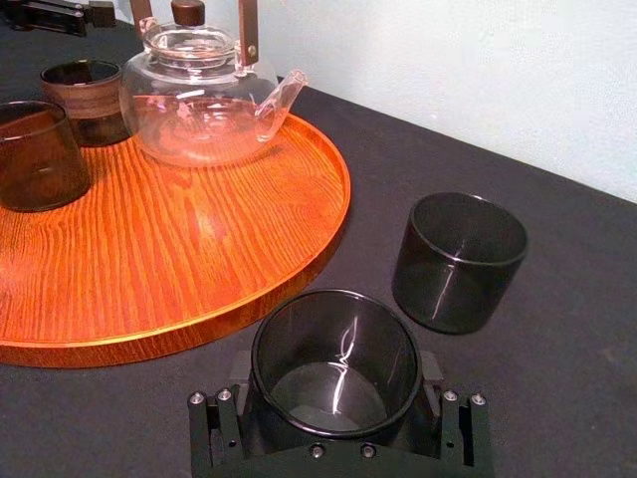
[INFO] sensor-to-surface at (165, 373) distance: 200 millimetres
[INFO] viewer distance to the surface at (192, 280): 244 millimetres
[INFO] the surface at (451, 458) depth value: 140 millimetres
